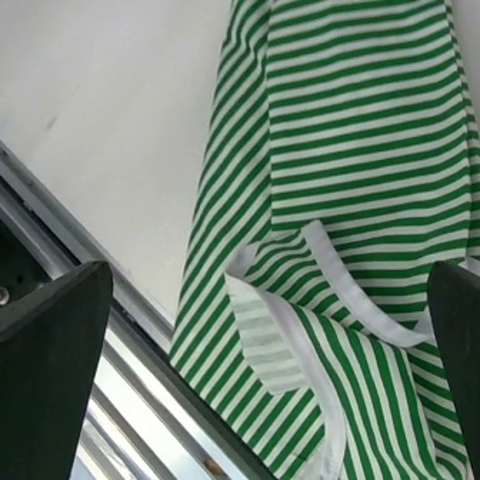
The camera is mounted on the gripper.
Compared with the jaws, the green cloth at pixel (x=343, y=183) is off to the right.
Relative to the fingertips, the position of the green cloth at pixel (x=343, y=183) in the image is higher.
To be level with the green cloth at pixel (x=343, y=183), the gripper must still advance 145 mm.
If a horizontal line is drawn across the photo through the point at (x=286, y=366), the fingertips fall above it.
